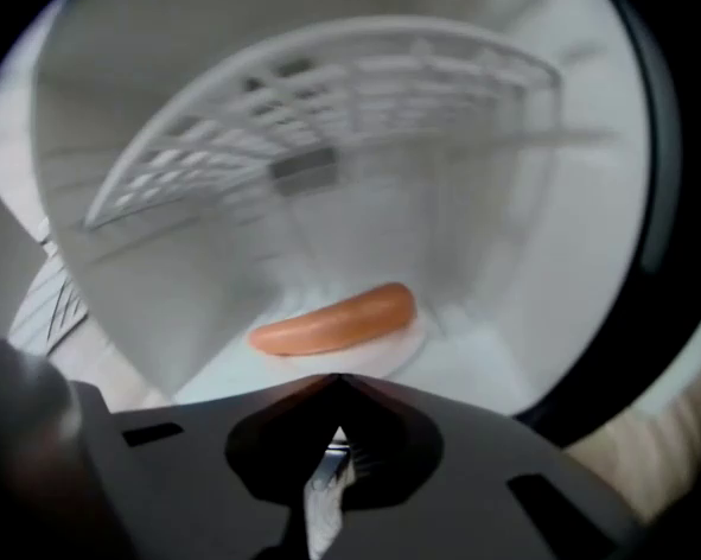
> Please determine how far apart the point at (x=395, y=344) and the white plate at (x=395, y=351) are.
0.9 centimetres
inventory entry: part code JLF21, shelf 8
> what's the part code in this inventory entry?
JLF21
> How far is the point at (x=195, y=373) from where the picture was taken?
14.9 centimetres
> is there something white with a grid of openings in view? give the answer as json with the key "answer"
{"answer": "yes"}
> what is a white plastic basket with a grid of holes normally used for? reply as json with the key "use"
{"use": "holding or carrying things like laundry or household items"}
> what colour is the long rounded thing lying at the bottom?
orange
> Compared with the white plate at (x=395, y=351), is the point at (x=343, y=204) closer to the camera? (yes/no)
no
